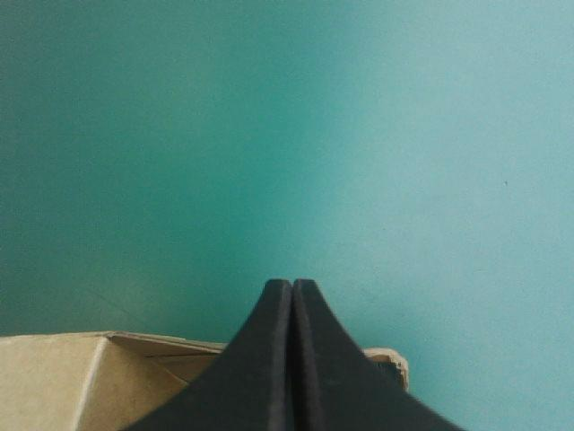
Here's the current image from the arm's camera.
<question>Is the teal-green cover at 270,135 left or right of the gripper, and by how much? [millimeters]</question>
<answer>left: 16 millimeters</answer>
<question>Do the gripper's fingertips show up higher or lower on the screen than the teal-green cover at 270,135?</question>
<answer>lower</answer>
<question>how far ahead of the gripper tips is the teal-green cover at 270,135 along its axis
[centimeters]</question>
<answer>26.6 centimeters</answer>
